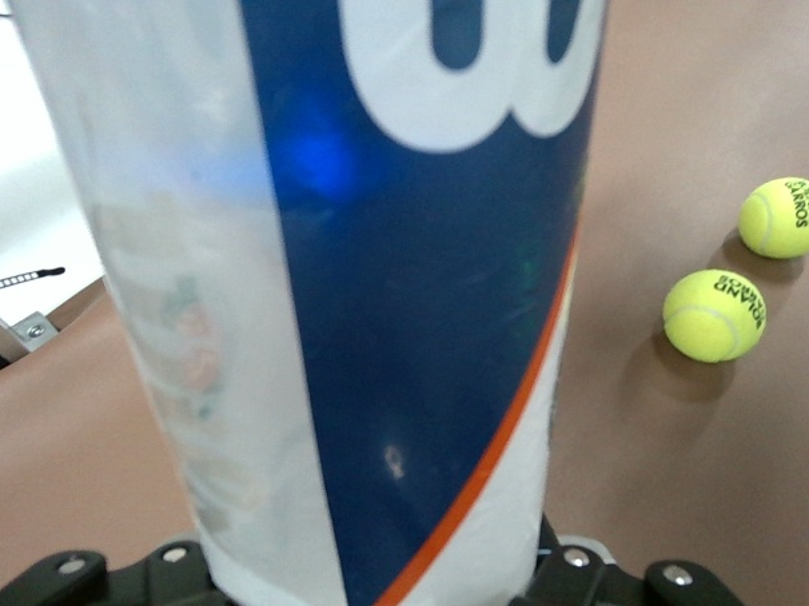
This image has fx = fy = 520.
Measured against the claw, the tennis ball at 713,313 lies right.
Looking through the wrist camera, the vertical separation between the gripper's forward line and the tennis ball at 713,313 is 54 mm up.
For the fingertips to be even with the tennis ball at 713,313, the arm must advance 203 mm.
